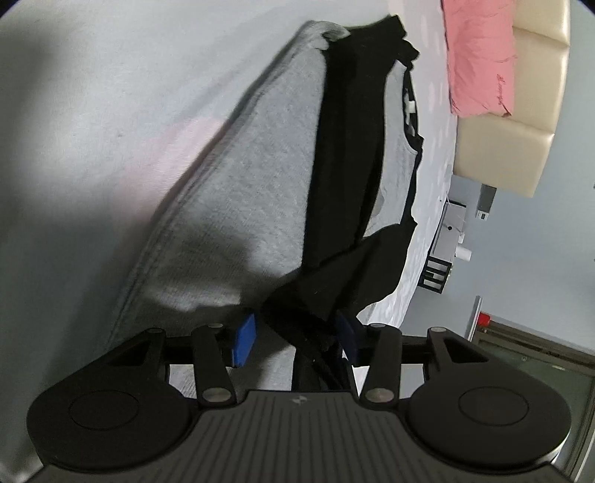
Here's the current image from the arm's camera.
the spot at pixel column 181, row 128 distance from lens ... 9 cm
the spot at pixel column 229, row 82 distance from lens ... 9 cm
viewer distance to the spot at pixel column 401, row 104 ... 28 cm
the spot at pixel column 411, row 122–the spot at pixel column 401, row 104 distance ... 6 cm
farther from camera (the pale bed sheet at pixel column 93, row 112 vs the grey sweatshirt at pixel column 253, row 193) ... The grey sweatshirt
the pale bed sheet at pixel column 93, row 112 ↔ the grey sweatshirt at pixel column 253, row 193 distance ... 8 cm
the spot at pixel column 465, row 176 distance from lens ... 134 cm
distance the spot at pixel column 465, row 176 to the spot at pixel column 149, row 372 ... 167 cm
